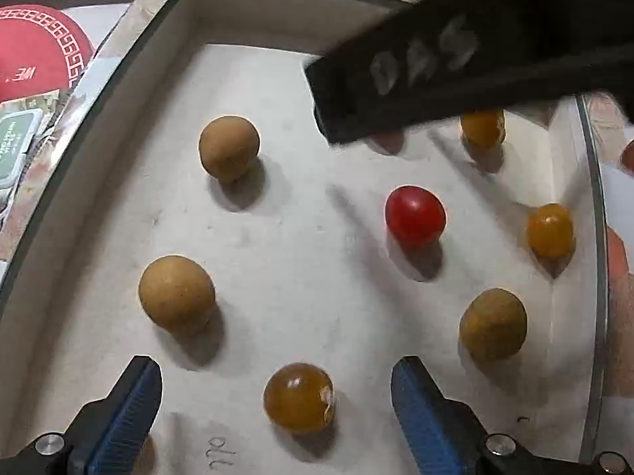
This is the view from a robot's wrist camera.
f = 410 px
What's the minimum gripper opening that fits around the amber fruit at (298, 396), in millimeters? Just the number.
22
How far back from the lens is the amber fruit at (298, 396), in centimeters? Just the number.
12
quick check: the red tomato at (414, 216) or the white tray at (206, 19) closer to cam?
red tomato
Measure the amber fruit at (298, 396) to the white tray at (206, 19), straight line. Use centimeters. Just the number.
20
